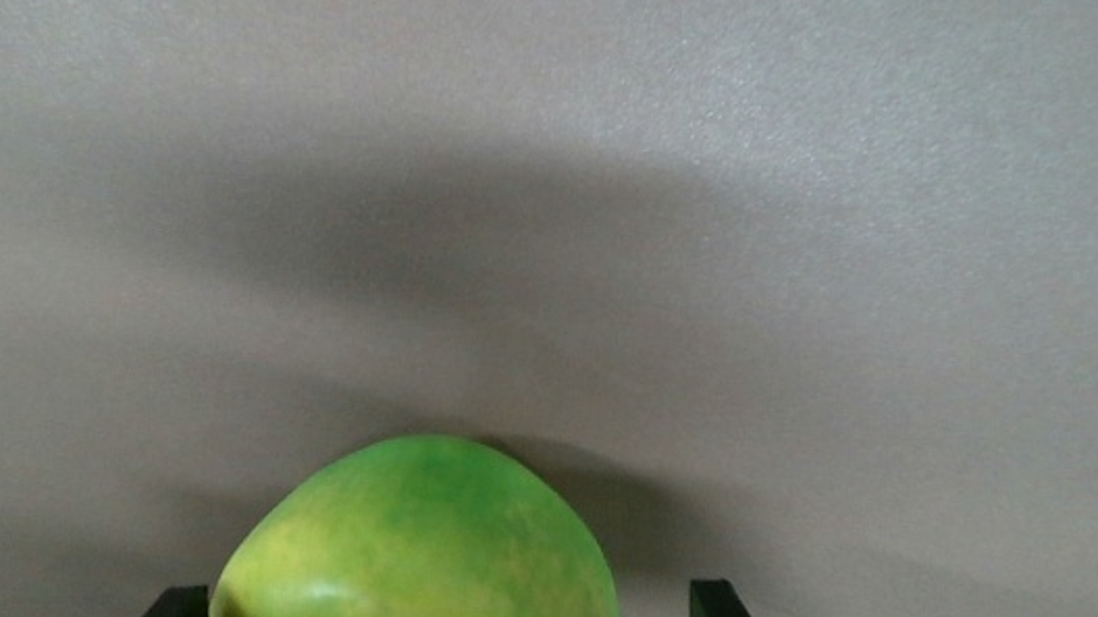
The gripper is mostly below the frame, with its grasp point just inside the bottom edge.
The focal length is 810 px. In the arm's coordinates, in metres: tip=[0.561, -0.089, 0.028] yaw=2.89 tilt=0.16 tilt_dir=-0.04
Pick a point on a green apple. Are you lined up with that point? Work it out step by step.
Green apple: at (414, 611)
Spot straight below the gripper: (453, 597)
Offset right in the picture ≈ 0.000 m
Offset up in the picture ≈ 0.012 m
Picture right, in the arm's axes = (cos(yaw), sin(yaw)) = (cos(2.89), sin(2.89)) = (-0.969, 0.249)
Picture up, in the arm's axes = (-sin(yaw), cos(yaw)) = (-0.249, -0.969)
Move = offset right × picture right + offset up × picture up = 0.000 × (-0.969, 0.249) + 0.012 × (-0.249, -0.969) = (-0.003, -0.012) m
New position = tip + move = (0.561, -0.089) + (-0.003, -0.012) = (0.558, -0.101) m
Distance to move = √((-0.003)² + (-0.012)²) = 0.012 m
Lined up (within 0.02 m)? 0.012 < 0.02, so yes
